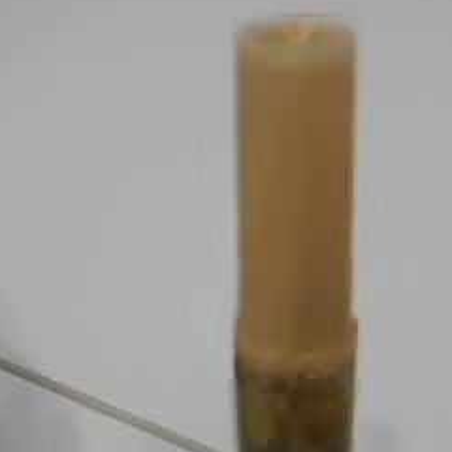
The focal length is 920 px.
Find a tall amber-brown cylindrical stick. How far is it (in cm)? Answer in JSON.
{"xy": [296, 179], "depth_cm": 9.2}
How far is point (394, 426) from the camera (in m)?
0.349
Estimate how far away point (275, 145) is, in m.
0.091
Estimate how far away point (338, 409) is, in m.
0.105
